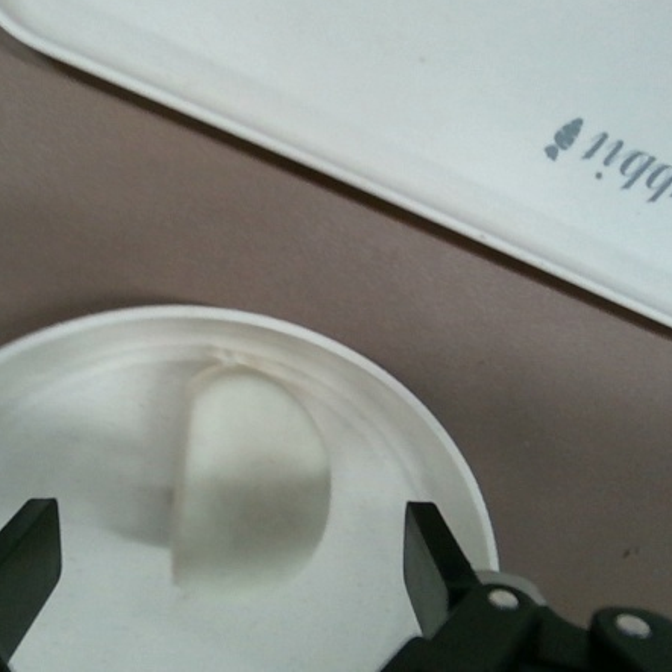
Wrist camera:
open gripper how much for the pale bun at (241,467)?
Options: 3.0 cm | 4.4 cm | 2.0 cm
4.4 cm
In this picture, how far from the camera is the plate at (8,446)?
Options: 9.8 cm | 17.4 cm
17.4 cm
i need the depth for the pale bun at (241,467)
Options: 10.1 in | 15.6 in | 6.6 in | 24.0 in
6.6 in
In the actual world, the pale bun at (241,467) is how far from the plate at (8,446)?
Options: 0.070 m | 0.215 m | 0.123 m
0.070 m
